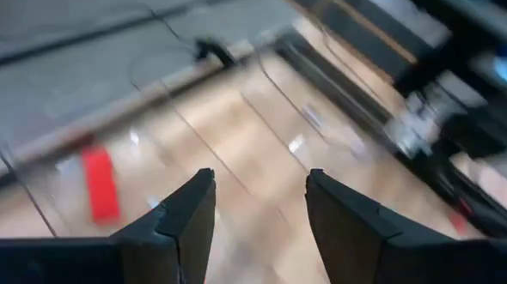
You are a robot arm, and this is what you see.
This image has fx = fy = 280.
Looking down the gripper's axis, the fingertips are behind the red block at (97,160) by 21.3 centimetres.
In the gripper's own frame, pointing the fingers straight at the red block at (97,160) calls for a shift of 18.2 centimetres left and 9.5 centimetres down.
